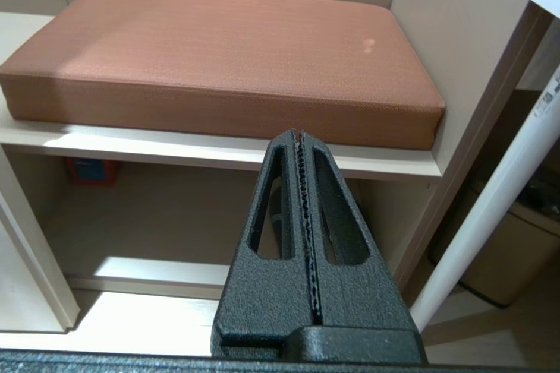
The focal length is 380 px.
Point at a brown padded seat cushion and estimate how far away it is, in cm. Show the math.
Pixel: (163, 58)
Endpoints: (20, 47), (429, 78)
Size in the image = √((429 - 20)² + (78 - 47)²) = 410 px
Physical size ≈ 66.0 cm
Depth = focal length · physical size / size in the image = 380 · 66.0 / 410 = 61.2 cm
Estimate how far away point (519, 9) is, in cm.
42.4
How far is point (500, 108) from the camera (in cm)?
49.7
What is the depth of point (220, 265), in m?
0.846
